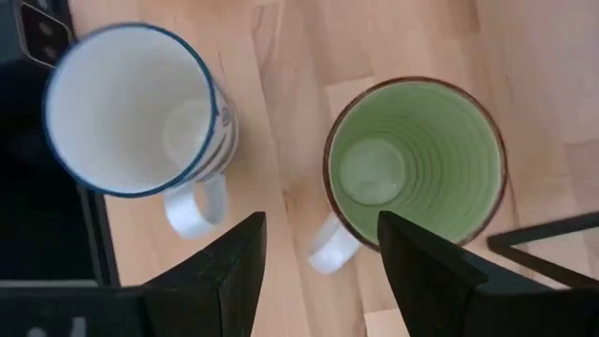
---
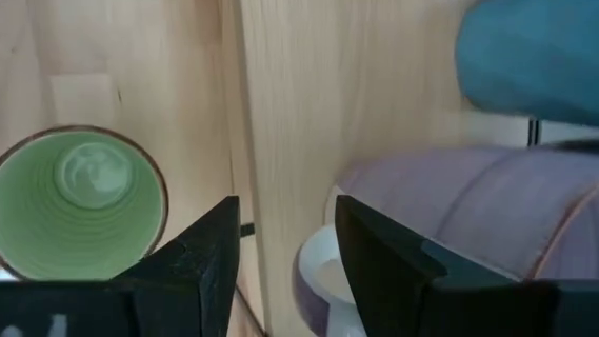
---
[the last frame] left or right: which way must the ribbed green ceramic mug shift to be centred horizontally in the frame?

right

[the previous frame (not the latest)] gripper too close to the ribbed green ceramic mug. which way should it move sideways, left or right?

left

